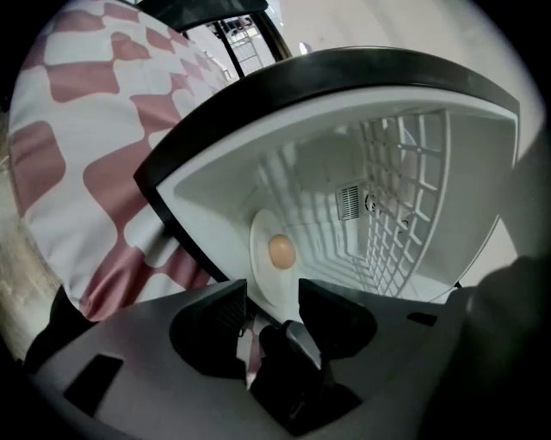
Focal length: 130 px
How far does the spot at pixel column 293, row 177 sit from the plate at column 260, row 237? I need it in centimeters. I'd say 14.8 centimeters.
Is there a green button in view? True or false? False
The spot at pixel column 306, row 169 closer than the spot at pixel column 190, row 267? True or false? False
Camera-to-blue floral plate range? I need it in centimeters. This photo doesn't show any blue floral plate.
